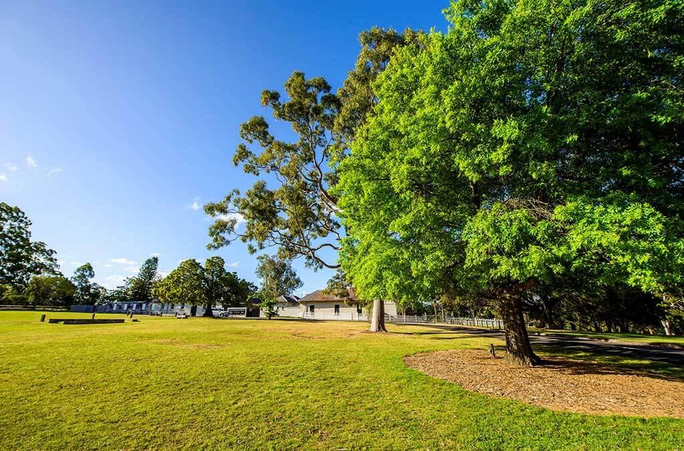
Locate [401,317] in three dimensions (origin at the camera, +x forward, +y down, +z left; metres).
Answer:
(47.09, 14.38, -9.36)

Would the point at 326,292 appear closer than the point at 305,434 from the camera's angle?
No

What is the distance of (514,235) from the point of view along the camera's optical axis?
7.21 meters

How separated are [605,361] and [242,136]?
2748 centimetres

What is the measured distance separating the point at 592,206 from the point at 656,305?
98.5 feet

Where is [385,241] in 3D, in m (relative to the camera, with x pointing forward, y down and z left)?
(10.37, 0.54, -1.49)

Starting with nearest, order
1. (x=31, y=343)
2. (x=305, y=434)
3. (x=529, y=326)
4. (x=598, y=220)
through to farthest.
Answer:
(x=305, y=434) → (x=598, y=220) → (x=31, y=343) → (x=529, y=326)

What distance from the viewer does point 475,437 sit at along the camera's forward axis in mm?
5109

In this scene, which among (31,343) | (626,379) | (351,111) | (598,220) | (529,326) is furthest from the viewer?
(529,326)

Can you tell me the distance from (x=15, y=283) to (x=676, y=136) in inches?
2948

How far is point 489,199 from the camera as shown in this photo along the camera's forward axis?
10.3 m

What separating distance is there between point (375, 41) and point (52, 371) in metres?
26.5

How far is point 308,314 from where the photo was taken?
55250 millimetres

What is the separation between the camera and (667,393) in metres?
7.87

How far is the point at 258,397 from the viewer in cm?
680

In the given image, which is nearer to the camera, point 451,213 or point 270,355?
point 451,213

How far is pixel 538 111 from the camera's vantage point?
795cm

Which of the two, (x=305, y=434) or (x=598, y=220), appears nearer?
(x=305, y=434)

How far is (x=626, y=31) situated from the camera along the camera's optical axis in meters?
7.46

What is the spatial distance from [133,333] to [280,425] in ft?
58.3

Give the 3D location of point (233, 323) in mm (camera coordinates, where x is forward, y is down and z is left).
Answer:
(30562, 10014, 11032)

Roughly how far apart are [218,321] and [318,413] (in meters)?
32.2

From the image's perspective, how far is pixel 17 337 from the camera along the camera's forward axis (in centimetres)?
1501
